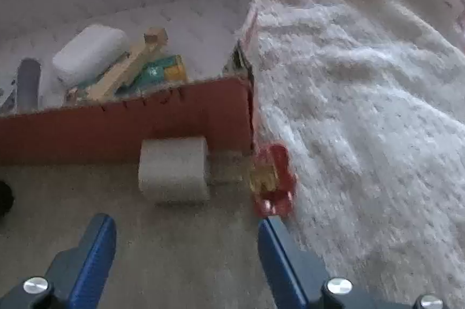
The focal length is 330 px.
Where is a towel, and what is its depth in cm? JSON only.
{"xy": [386, 120], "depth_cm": 15.1}
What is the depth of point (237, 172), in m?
0.157
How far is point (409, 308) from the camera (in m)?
0.064
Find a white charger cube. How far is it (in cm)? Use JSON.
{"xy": [174, 171], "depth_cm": 13.6}
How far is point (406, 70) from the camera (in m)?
0.174
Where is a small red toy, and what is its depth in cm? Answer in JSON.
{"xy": [274, 179], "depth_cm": 13.5}
